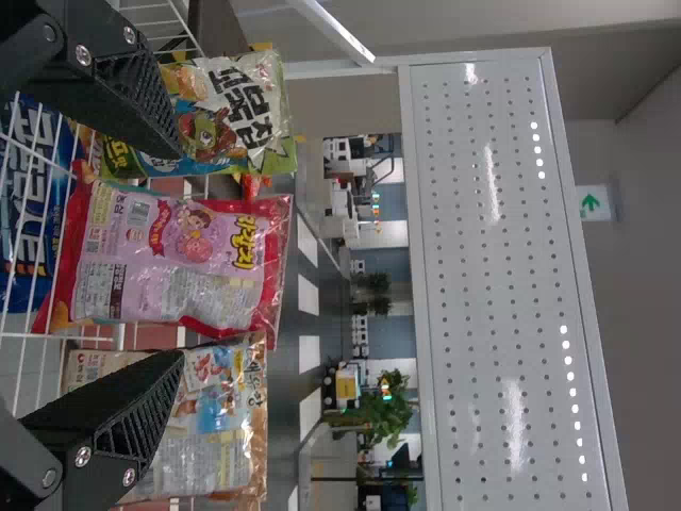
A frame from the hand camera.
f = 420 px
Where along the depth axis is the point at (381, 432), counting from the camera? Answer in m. 7.261 meters
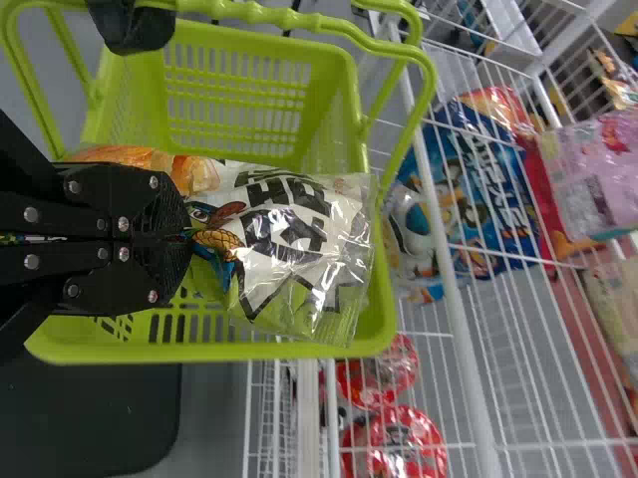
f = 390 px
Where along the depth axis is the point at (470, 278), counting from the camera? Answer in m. 0.528 meters
